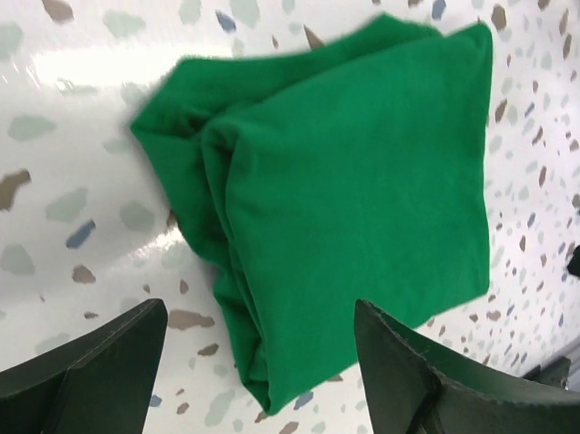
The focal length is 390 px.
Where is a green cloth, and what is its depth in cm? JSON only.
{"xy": [318, 172], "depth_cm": 19.5}
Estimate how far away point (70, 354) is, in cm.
9.0
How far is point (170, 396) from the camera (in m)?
0.229
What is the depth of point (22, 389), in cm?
6.8
